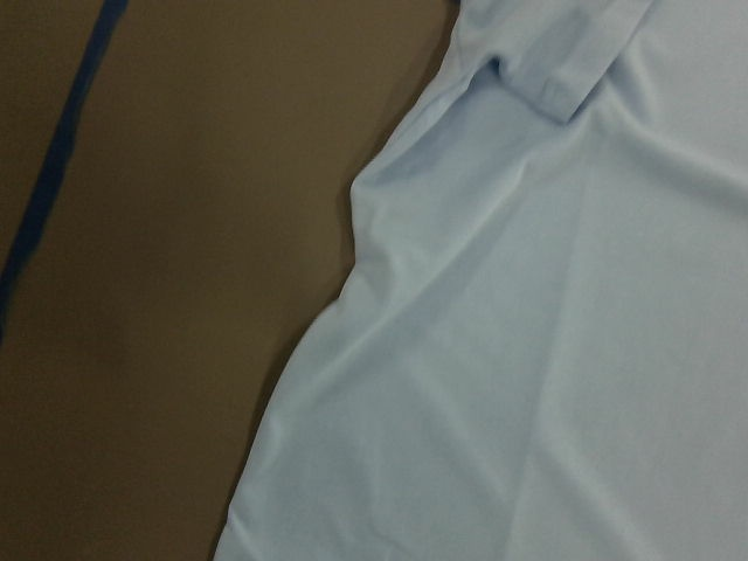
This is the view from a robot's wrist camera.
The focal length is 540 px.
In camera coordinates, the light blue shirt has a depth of 28.2 centimeters.
